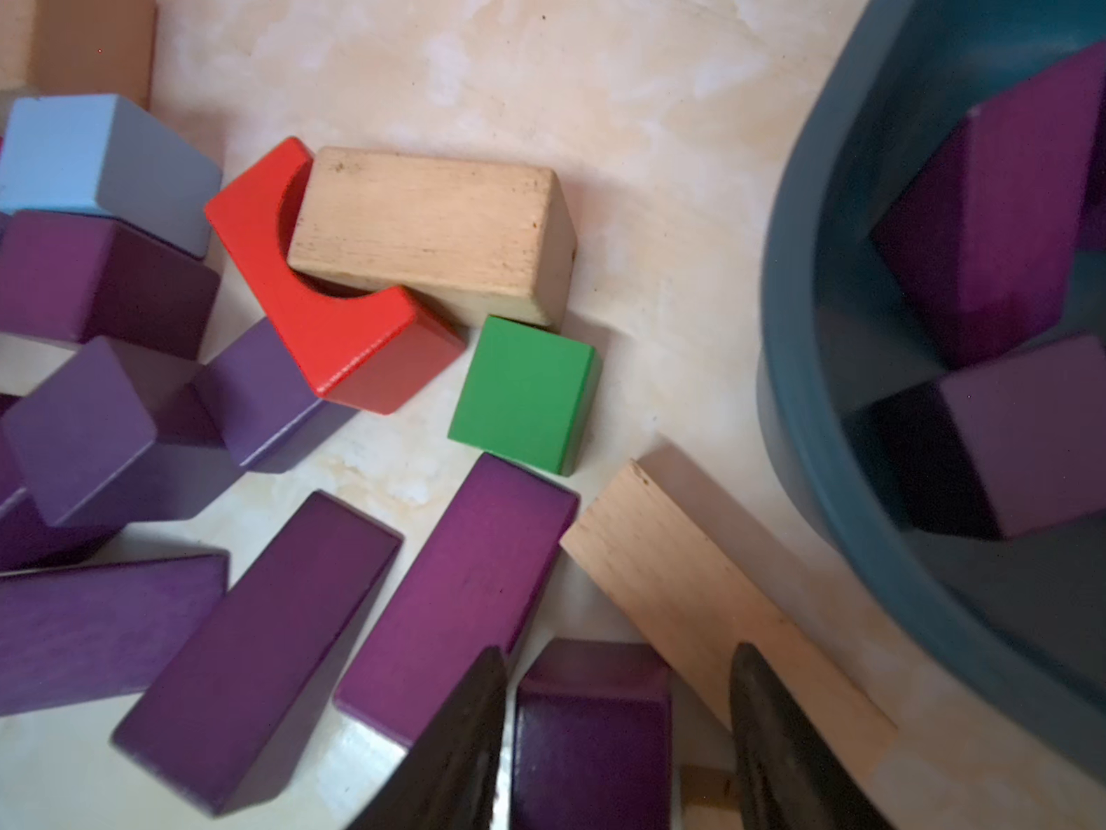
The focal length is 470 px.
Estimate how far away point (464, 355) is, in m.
0.132
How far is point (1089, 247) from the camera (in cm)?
11.7
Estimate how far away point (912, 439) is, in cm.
10.1
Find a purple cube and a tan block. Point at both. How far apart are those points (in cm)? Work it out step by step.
Purple cube: pixel (592, 772), depth: about 7.8 cm
Tan block: pixel (462, 232), depth: about 10.6 cm
Difference across the image: about 9.8 cm
Depth difference = 10.6 - 7.8 = 2.8 cm
Straight-line distance = sqrt(difference across the image^2 + depth difference^2) = sqrt(9.8^2 + 2.8^2) = 10.2 cm
